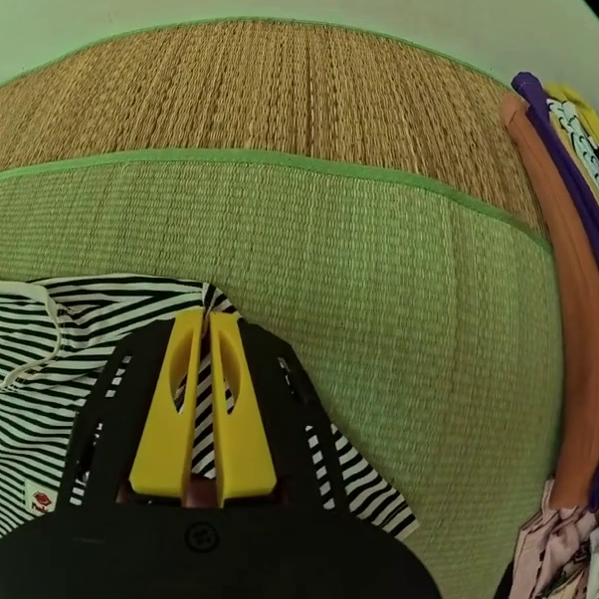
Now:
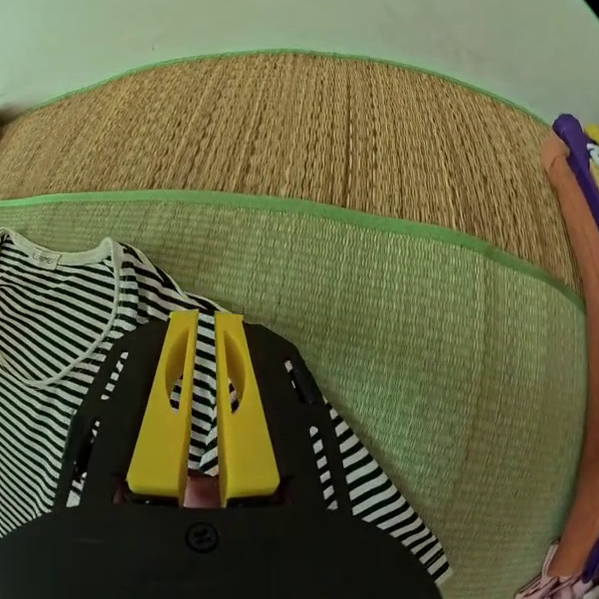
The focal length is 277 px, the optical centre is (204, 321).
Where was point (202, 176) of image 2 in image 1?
[165, 135]
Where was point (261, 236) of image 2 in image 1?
[228, 187]
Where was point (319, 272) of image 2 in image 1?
[289, 217]
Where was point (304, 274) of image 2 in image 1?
[274, 220]
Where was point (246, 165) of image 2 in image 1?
[209, 122]
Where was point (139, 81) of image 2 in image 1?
[97, 53]
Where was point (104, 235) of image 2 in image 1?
[68, 202]
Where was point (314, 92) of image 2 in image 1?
[274, 54]
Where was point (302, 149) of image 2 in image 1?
[264, 106]
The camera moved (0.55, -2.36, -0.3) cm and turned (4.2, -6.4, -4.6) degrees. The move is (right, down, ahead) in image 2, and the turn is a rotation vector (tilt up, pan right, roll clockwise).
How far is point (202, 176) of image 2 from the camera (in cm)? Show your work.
In image 1: (165, 135)
Lens distortion: too large to triangulate
Depth by eye ≈ 27.7 cm
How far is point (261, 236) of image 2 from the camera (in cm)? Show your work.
In image 1: (228, 187)
Lens distortion: too large to triangulate
Depth by eye ≈ 23.9 cm
